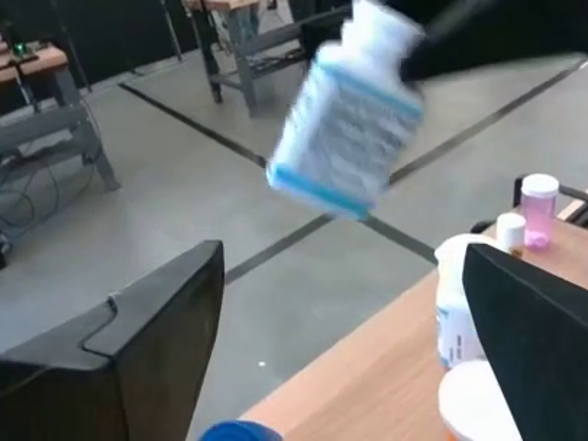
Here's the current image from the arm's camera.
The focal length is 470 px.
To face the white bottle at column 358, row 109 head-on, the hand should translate 1 cm right and 2 cm up.
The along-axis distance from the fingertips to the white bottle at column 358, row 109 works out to 10 cm.
